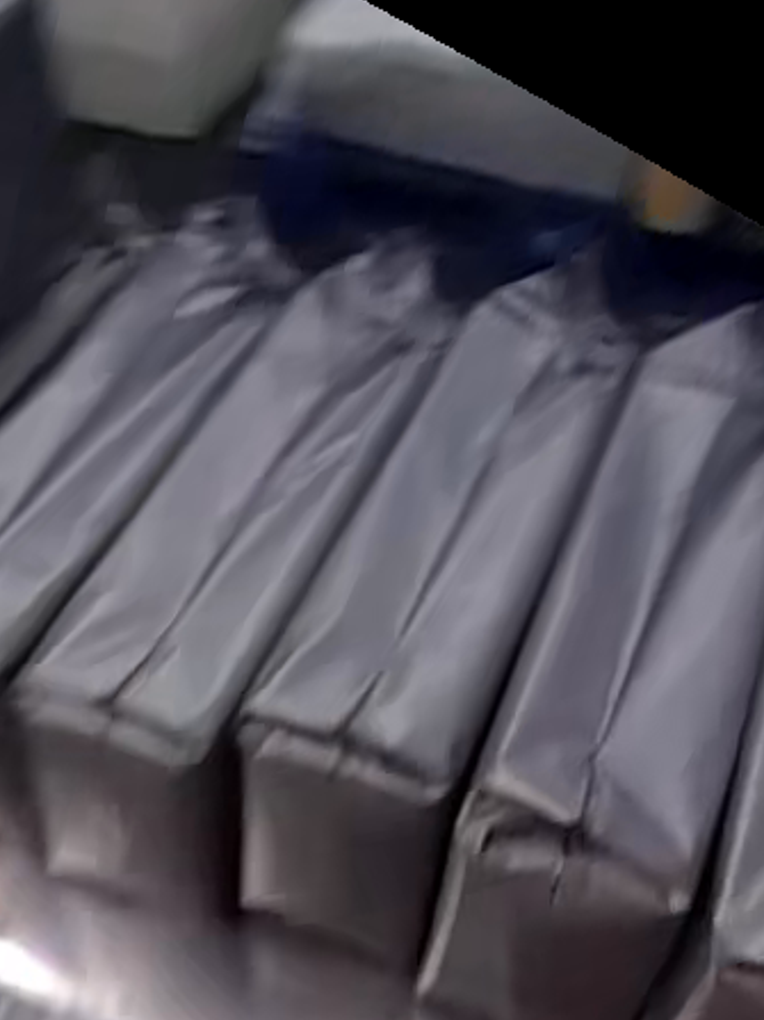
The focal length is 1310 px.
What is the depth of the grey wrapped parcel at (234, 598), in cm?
63.8
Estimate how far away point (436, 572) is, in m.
0.579
